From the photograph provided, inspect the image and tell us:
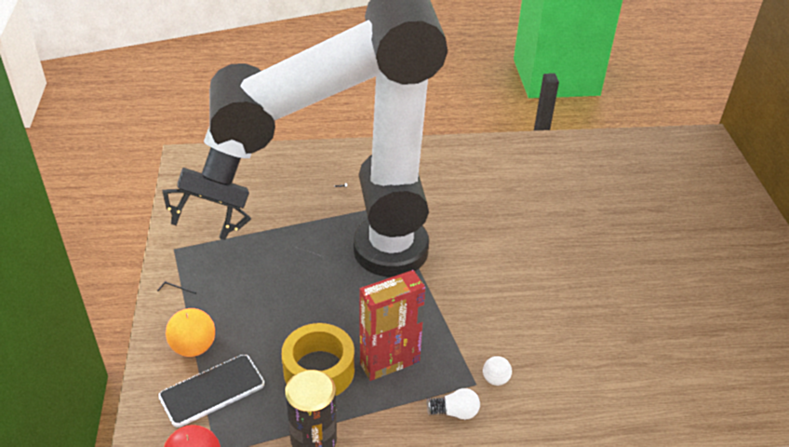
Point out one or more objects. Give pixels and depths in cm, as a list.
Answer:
- can (312, 410): 108.2 cm

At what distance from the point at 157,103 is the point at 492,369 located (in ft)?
7.254

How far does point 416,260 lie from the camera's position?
141.4 centimetres

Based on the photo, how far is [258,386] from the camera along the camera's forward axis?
1241 millimetres

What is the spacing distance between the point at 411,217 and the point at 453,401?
12.26 inches

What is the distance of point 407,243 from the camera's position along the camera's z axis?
1419mm

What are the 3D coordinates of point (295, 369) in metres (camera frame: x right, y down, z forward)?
(-0.145, 0.213, 1.217)

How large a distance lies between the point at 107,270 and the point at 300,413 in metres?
1.550

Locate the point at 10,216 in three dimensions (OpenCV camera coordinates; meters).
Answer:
(-0.709, -0.013, 1.537)

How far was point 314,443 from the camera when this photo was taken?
113.3cm

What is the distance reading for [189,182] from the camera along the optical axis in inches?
52.09

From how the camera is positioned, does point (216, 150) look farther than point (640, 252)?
No

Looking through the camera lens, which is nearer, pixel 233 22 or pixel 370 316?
pixel 370 316

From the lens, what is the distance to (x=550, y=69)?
3093mm

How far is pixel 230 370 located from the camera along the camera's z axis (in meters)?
1.262

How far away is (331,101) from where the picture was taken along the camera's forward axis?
10.253 feet

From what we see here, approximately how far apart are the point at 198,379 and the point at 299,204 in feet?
1.403

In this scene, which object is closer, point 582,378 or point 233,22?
point 582,378
